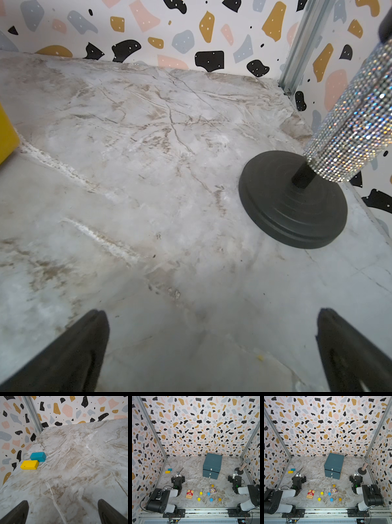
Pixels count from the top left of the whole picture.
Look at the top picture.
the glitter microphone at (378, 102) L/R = right
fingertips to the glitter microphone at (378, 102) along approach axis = 5 centimetres
